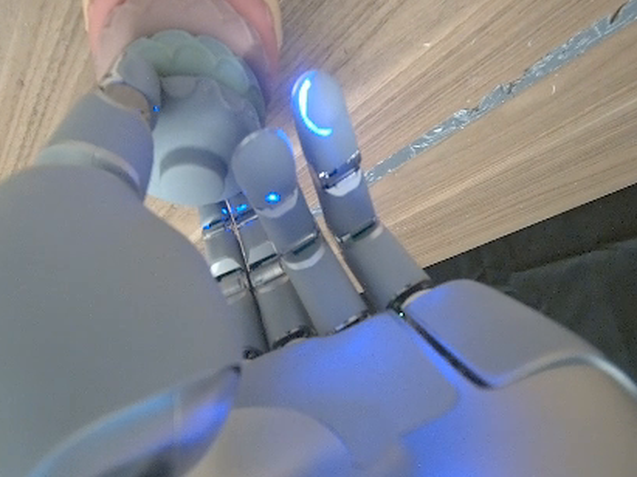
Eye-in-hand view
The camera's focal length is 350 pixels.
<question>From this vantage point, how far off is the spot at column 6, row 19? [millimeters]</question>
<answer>156 millimeters or so.</answer>
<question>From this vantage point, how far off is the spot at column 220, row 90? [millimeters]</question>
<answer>126 millimeters or so.</answer>
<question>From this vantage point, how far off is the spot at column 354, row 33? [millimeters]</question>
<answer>201 millimeters or so.</answer>
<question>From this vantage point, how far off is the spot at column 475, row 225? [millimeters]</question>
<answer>437 millimeters or so.</answer>
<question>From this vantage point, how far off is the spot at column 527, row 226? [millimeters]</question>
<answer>467 millimeters or so.</answer>
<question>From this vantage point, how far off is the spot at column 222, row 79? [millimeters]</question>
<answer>131 millimeters or so.</answer>
